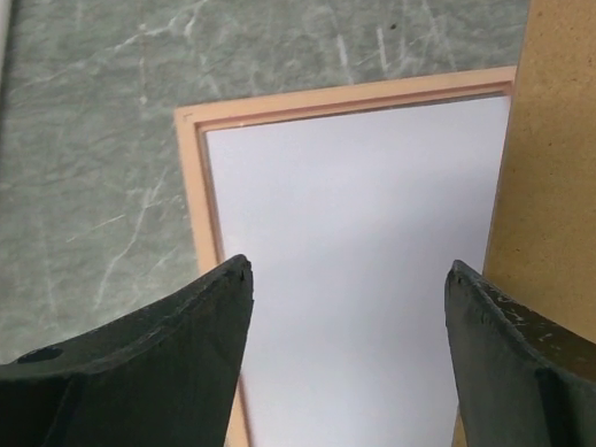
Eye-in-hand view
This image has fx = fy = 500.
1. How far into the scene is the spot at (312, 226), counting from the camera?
approximately 46.1 centimetres
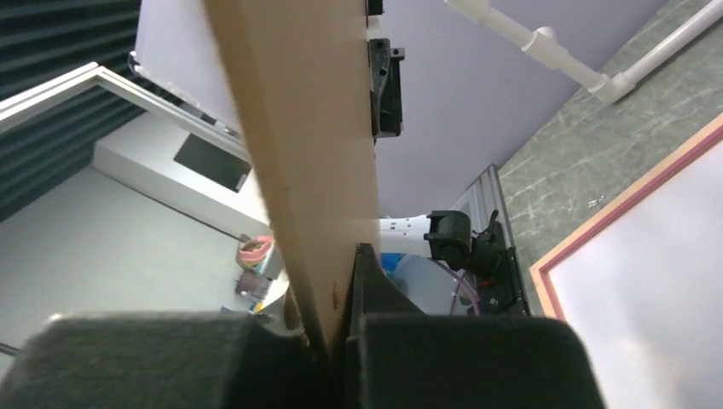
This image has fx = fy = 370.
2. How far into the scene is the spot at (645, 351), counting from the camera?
approximately 38.5 centimetres
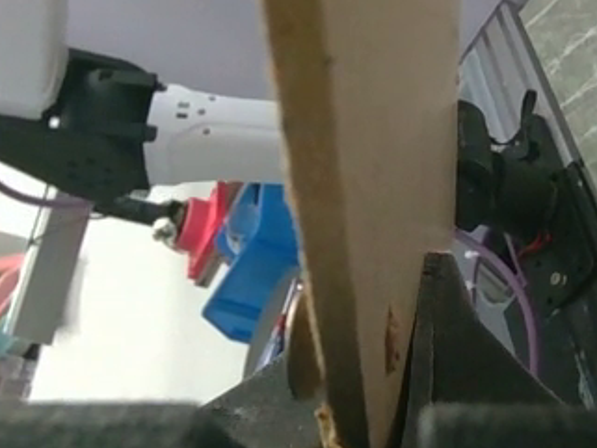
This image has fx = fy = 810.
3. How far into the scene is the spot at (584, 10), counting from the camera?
approximately 71.7 centimetres
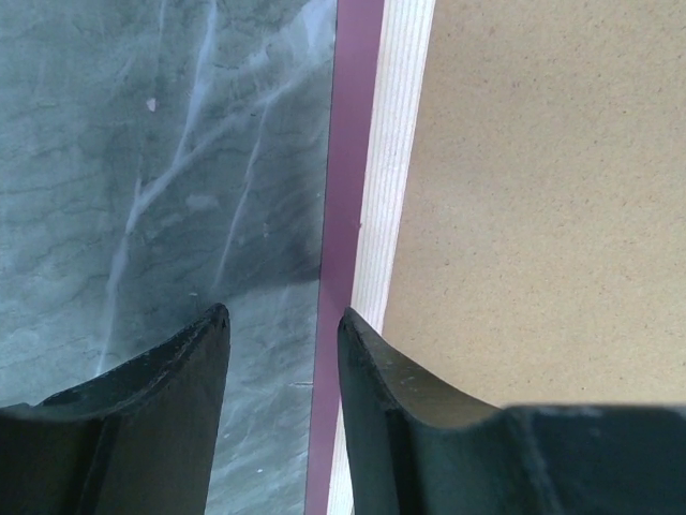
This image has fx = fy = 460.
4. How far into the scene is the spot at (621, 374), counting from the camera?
approximately 25.4 centimetres
